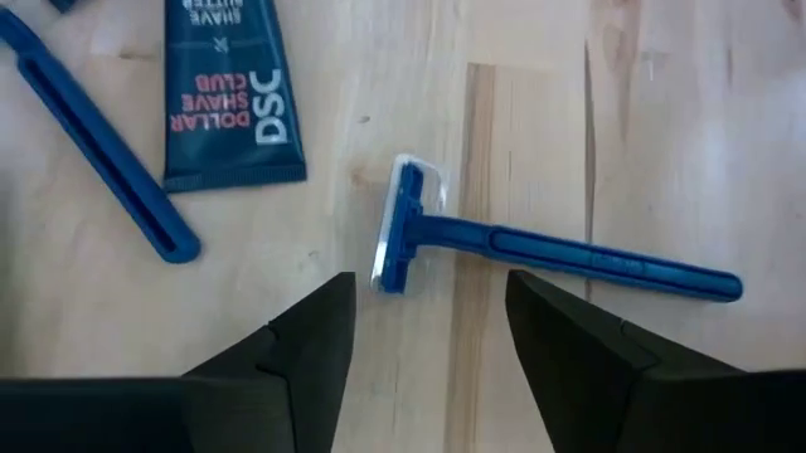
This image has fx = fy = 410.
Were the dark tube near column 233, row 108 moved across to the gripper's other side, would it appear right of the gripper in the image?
yes
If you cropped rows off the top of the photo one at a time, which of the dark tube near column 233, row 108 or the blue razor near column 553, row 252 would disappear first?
the dark tube
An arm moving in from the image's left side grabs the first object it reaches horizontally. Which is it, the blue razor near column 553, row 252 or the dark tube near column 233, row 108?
the dark tube
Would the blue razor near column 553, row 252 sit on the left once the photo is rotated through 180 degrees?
yes
